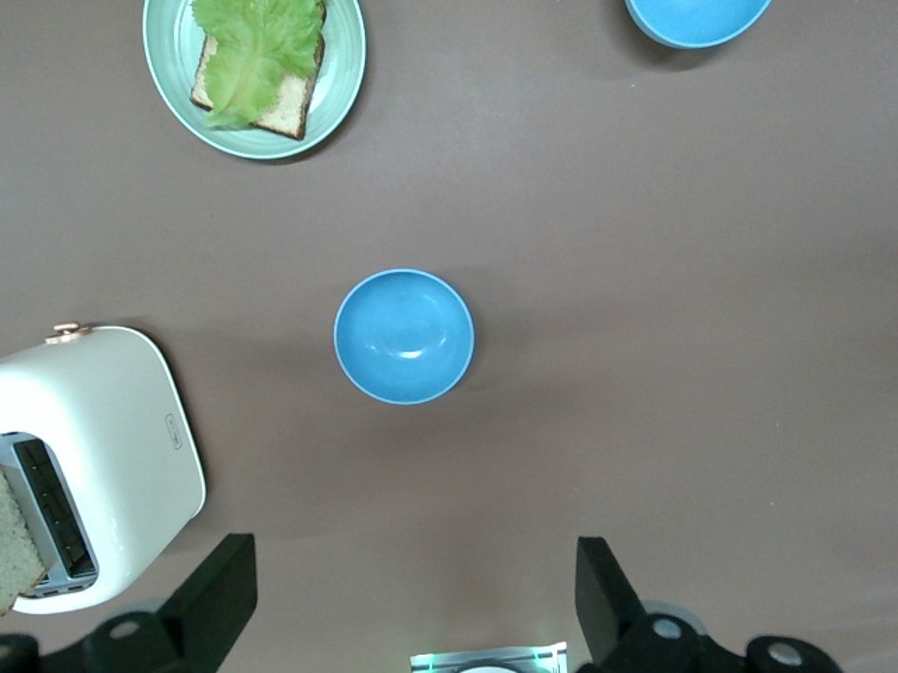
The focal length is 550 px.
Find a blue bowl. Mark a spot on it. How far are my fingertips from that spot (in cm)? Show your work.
Where the fingertips would meet: pixel (419, 548), depth: about 16.4 cm
Blue bowl: pixel (403, 338), depth: about 56.5 cm
Ahead = object depth - fingertip depth = 56.5 - 16.4 = 40.1 cm
Right of the fingertips: about -4.2 cm
Down from the fingertips: about -6.6 cm
Straight-line distance = sqrt(ahead^2 + right^2 + down^2) = sqrt(40.1^2 + (-4.2)^2 + (-6.6)^2) = 40.9 cm
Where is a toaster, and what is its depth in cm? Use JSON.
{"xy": [98, 457], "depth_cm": 44.8}
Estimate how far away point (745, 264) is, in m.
0.559
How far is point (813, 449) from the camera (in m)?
0.608
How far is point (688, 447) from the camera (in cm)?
60.8
